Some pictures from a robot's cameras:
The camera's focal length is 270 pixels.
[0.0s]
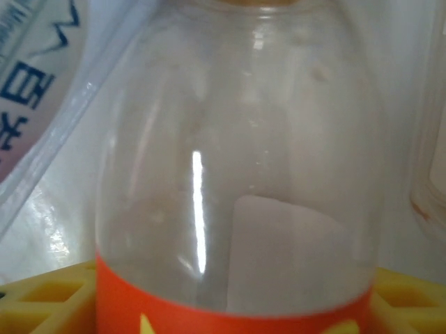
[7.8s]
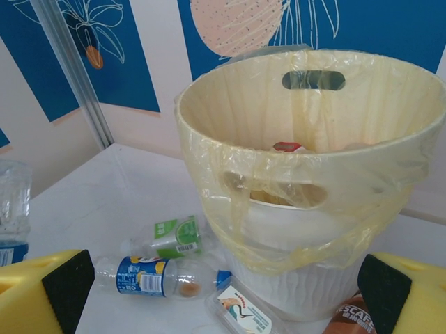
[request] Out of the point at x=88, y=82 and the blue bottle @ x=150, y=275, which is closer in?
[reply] blue bottle @ x=150, y=275
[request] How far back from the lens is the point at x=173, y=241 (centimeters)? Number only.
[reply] 45.8
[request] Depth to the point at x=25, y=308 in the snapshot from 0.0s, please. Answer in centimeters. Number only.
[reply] 5.9
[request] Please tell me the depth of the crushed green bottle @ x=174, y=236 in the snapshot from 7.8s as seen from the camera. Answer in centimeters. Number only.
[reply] 46.1
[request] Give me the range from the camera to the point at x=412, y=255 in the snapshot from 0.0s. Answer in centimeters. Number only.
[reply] 10.0
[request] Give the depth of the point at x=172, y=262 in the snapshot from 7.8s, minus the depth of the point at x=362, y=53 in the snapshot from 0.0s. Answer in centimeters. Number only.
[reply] 33.8
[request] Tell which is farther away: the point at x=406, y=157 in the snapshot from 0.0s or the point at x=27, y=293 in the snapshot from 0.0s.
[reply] point at x=406, y=157 in the snapshot from 0.0s
